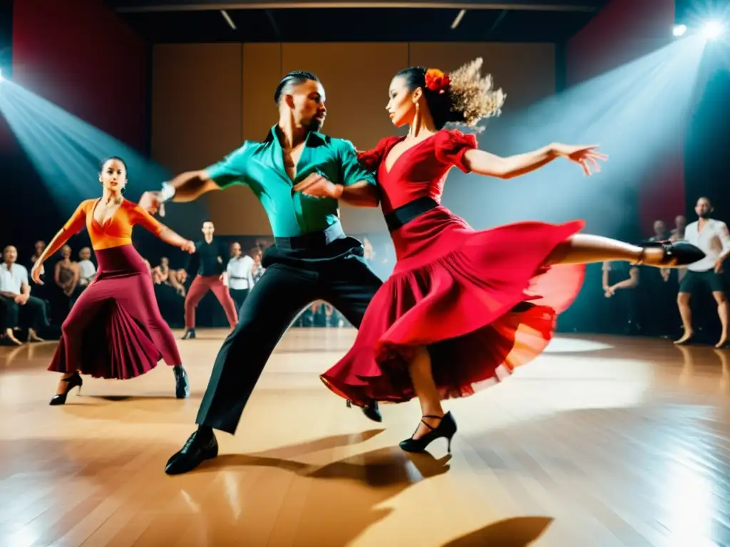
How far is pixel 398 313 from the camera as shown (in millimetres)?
1994

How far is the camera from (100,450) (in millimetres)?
2133

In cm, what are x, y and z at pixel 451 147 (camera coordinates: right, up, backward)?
(30, 44, -203)

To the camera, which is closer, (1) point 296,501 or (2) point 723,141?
(1) point 296,501

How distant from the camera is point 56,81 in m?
7.52

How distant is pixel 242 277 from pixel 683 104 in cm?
627

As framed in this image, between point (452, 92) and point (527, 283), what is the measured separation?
2.77 feet

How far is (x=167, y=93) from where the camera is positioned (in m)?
10.3

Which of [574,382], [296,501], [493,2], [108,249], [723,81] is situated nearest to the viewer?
[296,501]

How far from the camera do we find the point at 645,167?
26.0 feet

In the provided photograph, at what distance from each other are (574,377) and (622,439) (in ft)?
6.24

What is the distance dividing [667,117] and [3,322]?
858 cm

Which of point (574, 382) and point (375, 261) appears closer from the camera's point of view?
point (574, 382)

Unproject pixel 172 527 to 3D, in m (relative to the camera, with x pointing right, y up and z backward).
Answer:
(-0.46, -0.61, -1.39)

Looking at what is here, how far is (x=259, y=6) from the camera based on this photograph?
893 centimetres

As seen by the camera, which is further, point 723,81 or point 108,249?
point 723,81

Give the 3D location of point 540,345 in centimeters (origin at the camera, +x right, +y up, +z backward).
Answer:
(65, -26, -214)

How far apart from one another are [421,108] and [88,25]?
25.8 ft

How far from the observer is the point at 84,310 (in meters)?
3.11

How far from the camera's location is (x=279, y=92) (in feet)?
7.26

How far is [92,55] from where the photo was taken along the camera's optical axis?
27.3 feet

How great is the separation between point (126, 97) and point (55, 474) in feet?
29.1

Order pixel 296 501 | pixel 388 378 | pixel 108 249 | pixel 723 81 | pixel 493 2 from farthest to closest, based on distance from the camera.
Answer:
pixel 493 2 > pixel 723 81 > pixel 108 249 > pixel 388 378 > pixel 296 501
